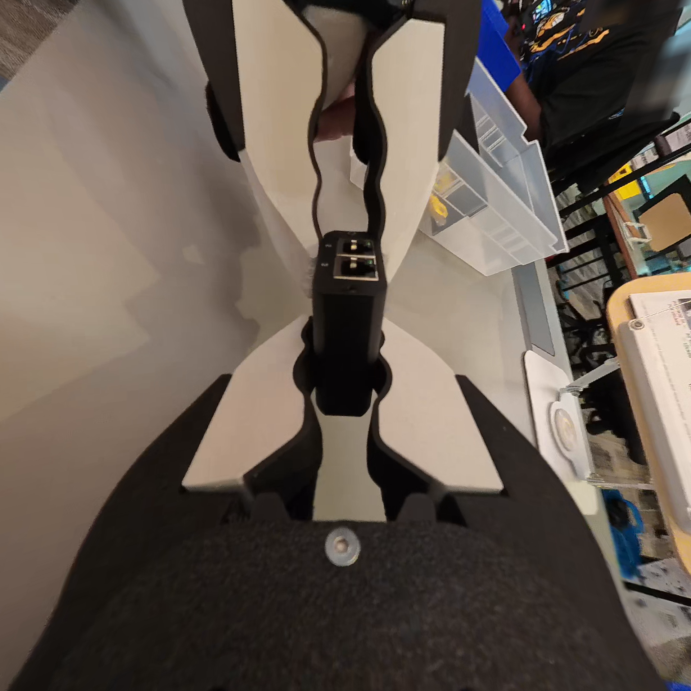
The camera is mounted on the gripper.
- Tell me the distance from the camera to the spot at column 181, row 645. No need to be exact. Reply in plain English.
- The spot at column 181, row 645 is at a depth of 0.04 metres.
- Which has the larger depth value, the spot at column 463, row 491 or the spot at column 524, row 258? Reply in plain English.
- Of the spot at column 463, row 491 and the spot at column 524, row 258, the one with the larger depth is the spot at column 524, row 258.
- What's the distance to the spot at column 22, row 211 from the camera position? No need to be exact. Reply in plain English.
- The camera sees the spot at column 22, row 211 at a depth of 0.14 metres.
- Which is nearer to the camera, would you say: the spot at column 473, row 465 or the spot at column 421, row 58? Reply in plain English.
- Of the spot at column 473, row 465 and the spot at column 421, row 58, the shallower in depth is the spot at column 473, row 465.
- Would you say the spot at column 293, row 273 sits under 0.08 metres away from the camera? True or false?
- False.
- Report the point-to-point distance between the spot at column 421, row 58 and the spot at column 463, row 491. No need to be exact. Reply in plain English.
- The estimated distance from the spot at column 463, row 491 to the spot at column 421, row 58 is 0.13 metres.
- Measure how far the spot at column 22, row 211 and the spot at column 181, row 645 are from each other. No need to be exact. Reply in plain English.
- The spot at column 22, row 211 and the spot at column 181, row 645 sit about 0.20 metres from each other.
